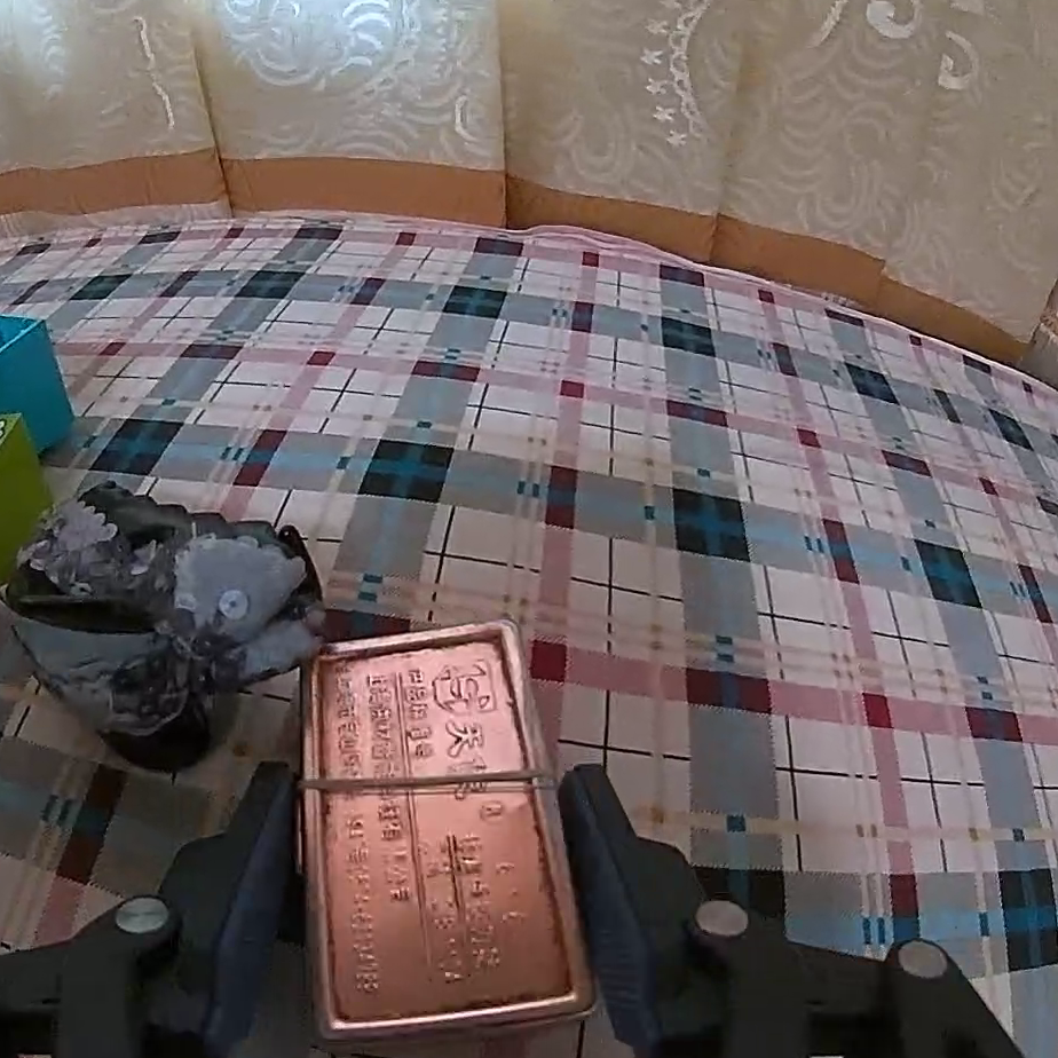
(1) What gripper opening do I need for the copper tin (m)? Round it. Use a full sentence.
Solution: Measured across, the copper tin comes to 0.04 m.
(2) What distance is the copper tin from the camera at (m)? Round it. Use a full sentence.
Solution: The camera's distance to the copper tin comes out to 0.11 m.
